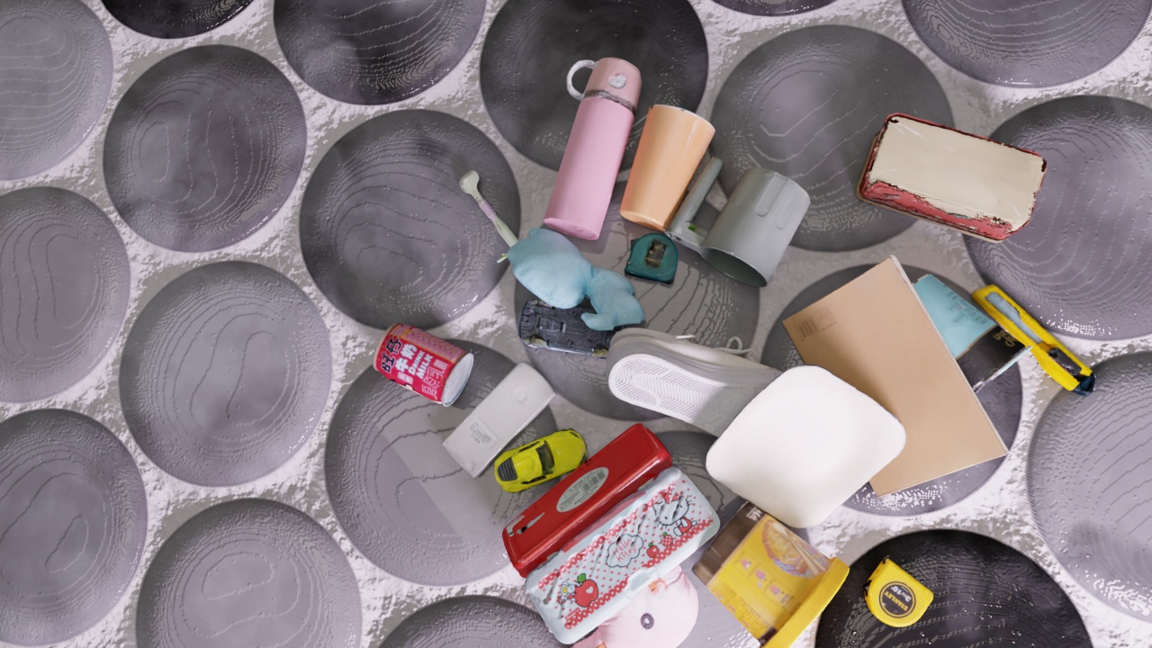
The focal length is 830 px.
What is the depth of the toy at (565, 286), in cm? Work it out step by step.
Endpoints: (517, 241), (640, 323)
Physical size ≈ 16.2 cm
Size in pixels = √((640 − 517)² + (323 − 241)²) = 148 px
Depth = focal length × physical size / size in pixels = 830 × 16.2 / 148 = 90.9 cm
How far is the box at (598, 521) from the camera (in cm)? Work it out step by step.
Endpoints: (528, 597), (685, 473)
Physical size ≈ 20.4 cm
Size in pixels = √((685 − 528)² + (597 − 473)²) = 200 px
Depth = focal length × physical size / size in pixels = 830 × 20.4 / 200 = 84.7 cm
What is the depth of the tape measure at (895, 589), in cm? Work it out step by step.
Endpoints: (868, 577), (921, 617)
Physical size ≈ 6.7 cm
Size in pixels = √((921 − 868)² + (617 − 577)²) = 66 px
Depth = focal length × physical size / size in pixels = 830 × 6.7 / 66 = 84.3 cm
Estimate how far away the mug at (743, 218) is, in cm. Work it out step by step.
Endpoints: (771, 170), (717, 270)
Physical size ≈ 12.3 cm
Size in pixels = √((771 − 717)² + (270 − 170)²) = 114 px
Depth = focal length × physical size / size in pixels = 830 × 12.3 / 114 = 89.6 cm
